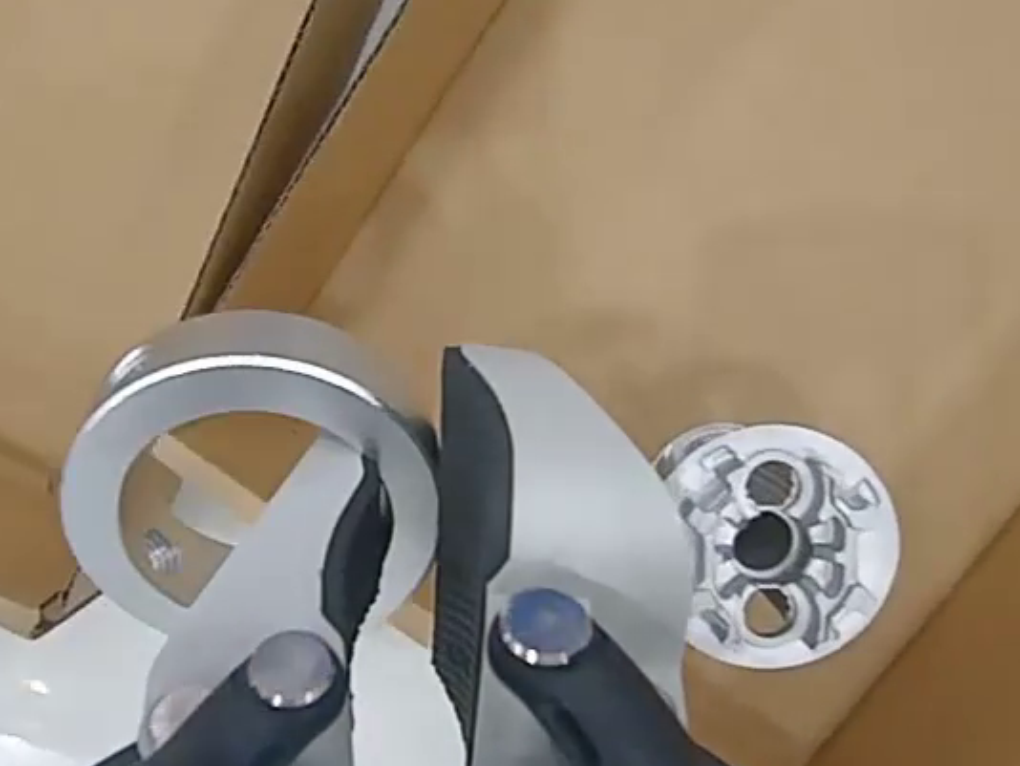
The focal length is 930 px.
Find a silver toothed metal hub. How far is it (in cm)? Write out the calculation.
Position in the image: (791, 524)
Edges: (763, 424), (808, 661)
Size in the image = √((808 - 763)² + (661 - 424)²) = 241 px
True size ≈ 6.5 cm
Depth = focal length · true size / size in the image = 930 · 6.5 / 241 = 25.1 cm
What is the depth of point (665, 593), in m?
0.098
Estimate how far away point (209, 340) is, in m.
0.120
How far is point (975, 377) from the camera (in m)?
0.260
